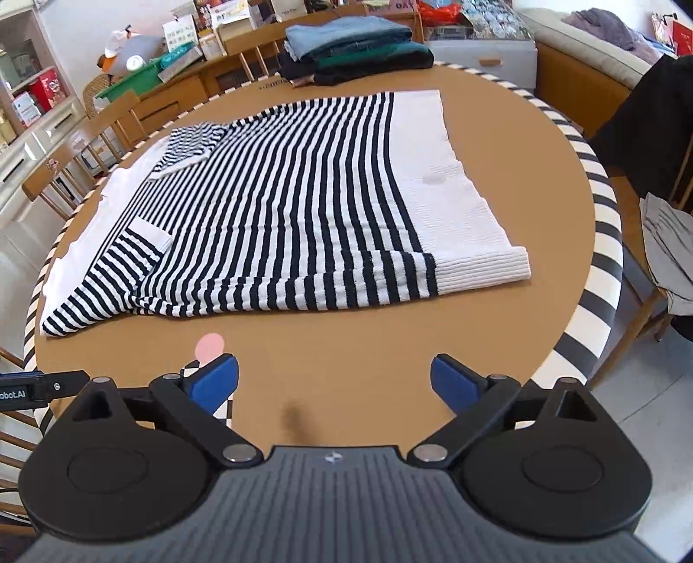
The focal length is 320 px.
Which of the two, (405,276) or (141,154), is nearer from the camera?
(405,276)

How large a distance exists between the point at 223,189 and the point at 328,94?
0.30 meters

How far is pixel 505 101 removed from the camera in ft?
1.27

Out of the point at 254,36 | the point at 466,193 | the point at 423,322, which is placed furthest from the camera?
the point at 254,36

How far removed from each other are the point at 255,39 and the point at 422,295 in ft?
3.38

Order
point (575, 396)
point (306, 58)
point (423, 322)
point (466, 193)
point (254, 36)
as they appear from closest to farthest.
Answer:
point (575, 396) → point (423, 322) → point (466, 193) → point (306, 58) → point (254, 36)

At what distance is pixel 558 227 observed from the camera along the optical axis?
23.0 centimetres

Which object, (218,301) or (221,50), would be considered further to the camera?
(221,50)

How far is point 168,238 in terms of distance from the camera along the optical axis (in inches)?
12.15

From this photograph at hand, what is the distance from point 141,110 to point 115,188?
2.423ft

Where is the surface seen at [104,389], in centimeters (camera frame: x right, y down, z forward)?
(-6.5, 2.9, 7.1)

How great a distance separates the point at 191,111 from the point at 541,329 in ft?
2.68

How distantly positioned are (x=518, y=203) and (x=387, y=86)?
0.36 metres

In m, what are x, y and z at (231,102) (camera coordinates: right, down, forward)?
(-0.227, -0.399, 0.604)

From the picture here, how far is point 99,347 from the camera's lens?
24.3cm

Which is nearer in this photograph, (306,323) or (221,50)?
(306,323)

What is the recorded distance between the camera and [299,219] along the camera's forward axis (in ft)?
0.94

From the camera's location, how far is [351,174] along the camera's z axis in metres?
0.31

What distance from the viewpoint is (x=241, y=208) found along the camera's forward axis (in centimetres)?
31.7

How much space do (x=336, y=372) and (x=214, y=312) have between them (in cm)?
11.0

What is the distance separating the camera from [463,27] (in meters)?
0.88

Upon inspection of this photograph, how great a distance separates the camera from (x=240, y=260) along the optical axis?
266mm

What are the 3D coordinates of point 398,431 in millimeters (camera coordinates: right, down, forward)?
(33, 76, 156)
